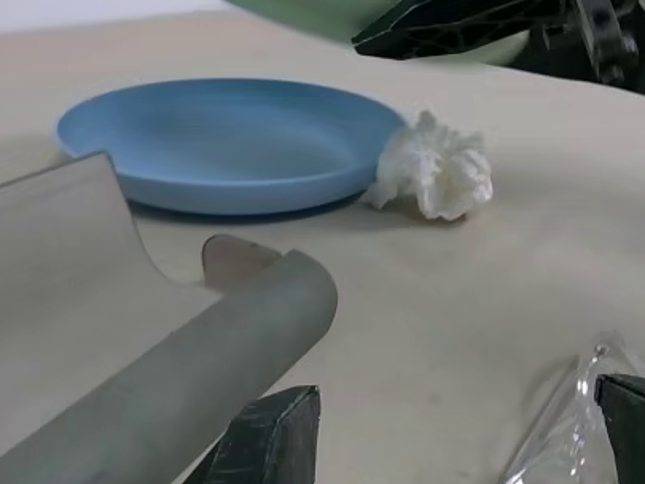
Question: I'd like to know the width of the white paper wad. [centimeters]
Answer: 5.8cm

